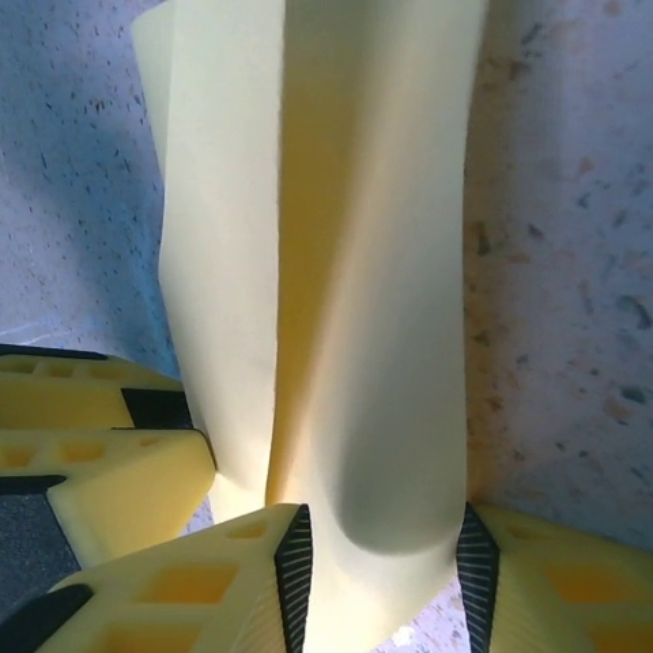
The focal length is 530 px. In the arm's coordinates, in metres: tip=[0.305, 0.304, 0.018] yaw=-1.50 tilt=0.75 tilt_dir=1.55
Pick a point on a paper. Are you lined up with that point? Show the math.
Paper: pixel (348, 272)
Where the gripper would land, going straight down: (397, 520)
Gap right in the picture ≈ -0.011 m
Gap up in the picture ≈ 0.044 m
Picture right, in the arm's axes = (cos(yaw), sin(yaw)) = (cos(-1.50), sin(-1.50)) = (0.071, -0.997)
Picture up, in the arm's axes = (-sin(yaw), cos(yaw)) = (0.997, 0.071)
Move = gap right × picture right + gap up × picture up = -0.011 × (0.071, -0.997) + 0.044 × (0.997, 0.071) = (0.043, 0.014) m
Target = tip + move = (0.305, 0.304) + (0.043, 0.014) = (0.348, 0.318) m
Length of the move = √(0.043² + 0.014²) = 0.045 m
Lined up (within 0.02 m)? 0.045 ≥ 0.02, so no
